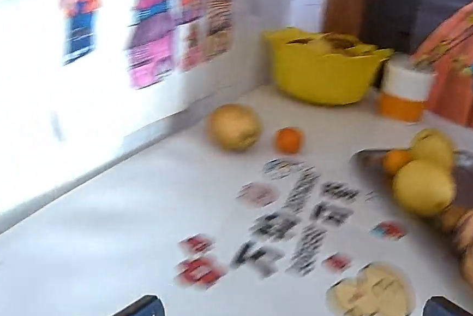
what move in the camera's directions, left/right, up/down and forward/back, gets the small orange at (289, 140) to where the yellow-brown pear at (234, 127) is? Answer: Left by 5.8 centimetres, up by 0.9 centimetres, back by 3.6 centimetres.
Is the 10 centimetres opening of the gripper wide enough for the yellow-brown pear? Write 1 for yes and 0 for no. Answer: 1
